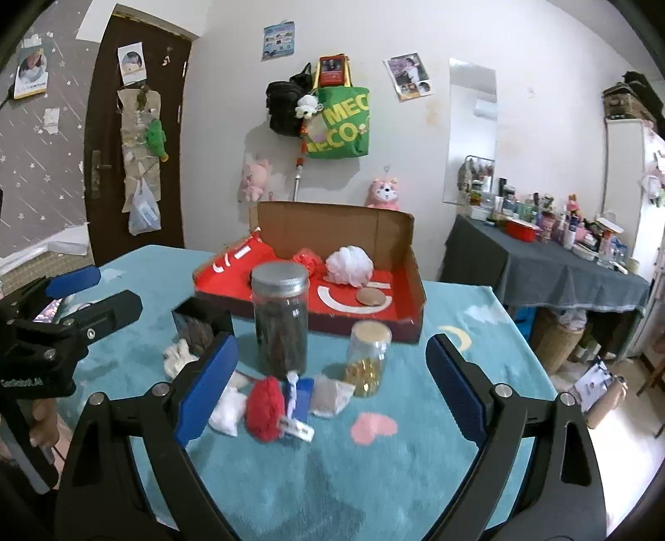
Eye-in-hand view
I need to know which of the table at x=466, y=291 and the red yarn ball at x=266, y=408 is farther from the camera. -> table
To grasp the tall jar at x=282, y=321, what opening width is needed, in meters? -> 0.055
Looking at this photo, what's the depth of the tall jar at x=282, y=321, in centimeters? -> 24.0
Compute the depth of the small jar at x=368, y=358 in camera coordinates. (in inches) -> 9.4
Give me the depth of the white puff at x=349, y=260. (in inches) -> 18.9
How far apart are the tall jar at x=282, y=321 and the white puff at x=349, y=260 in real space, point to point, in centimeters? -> 26.1
